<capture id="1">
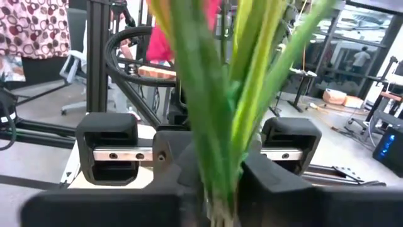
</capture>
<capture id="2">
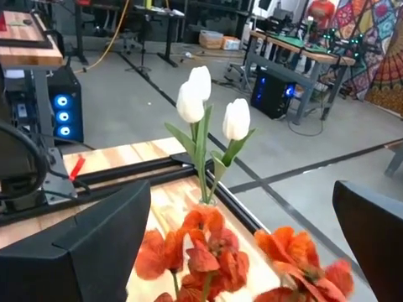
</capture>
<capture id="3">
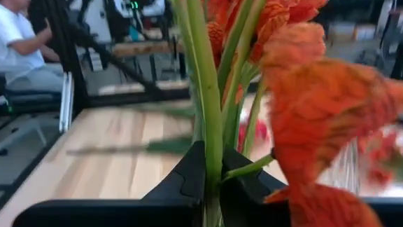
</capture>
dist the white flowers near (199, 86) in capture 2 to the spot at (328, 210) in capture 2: 1.95 meters
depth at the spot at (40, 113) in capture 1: 2.23 meters
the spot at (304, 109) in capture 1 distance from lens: 4.20 meters
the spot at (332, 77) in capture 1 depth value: 4.60 meters
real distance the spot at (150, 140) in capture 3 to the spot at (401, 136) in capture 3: 0.49 meters
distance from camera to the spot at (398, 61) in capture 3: 2.73 meters
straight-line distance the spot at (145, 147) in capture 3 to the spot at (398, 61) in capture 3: 3.40 meters
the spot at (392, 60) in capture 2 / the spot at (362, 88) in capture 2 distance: 0.60 meters
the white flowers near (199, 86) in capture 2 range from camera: 0.34 meters
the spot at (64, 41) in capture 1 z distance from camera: 2.94 meters
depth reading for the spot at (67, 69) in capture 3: 0.58 meters
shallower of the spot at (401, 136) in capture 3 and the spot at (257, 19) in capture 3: the spot at (257, 19) in capture 3
